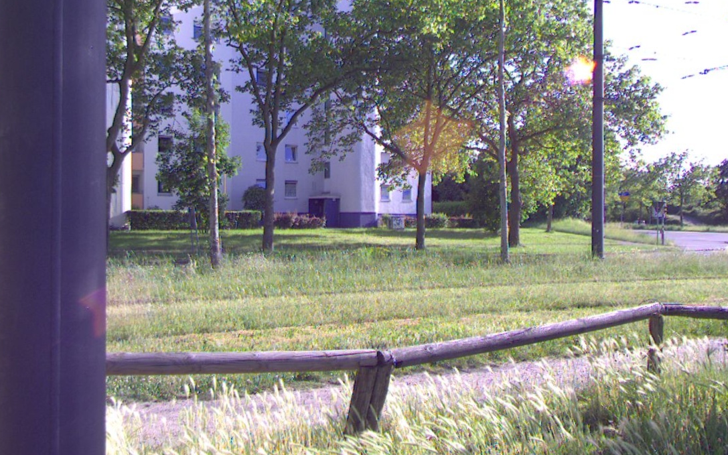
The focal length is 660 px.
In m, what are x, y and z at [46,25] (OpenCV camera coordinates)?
(-0.87, -0.53, 1.74)

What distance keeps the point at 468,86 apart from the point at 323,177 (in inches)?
893

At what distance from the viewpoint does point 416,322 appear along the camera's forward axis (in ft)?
27.1

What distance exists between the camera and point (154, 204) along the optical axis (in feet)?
133

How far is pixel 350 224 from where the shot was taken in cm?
4530

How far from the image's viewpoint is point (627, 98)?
31.6m

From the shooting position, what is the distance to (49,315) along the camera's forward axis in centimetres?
759

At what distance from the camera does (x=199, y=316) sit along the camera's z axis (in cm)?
819

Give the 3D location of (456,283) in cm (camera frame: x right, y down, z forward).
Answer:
(183, 106, 1344)

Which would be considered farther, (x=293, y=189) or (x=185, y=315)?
(x=293, y=189)

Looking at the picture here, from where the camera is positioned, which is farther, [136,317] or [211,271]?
[211,271]

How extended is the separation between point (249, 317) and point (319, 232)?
2920 centimetres

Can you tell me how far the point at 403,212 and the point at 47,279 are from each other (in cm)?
4418

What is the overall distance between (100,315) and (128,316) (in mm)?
502

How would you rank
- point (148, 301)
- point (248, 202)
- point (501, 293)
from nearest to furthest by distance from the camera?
1. point (148, 301)
2. point (501, 293)
3. point (248, 202)

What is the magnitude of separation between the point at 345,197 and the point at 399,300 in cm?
4170

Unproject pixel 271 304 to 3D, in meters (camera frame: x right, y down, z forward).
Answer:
(-1.29, 1.02, 9.05)

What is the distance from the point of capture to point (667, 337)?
8.06 metres

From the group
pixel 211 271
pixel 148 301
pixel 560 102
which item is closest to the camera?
pixel 148 301

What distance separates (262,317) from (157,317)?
1.29 meters

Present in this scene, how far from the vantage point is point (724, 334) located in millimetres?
4878

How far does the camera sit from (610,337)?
25.4ft

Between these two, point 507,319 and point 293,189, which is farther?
point 293,189
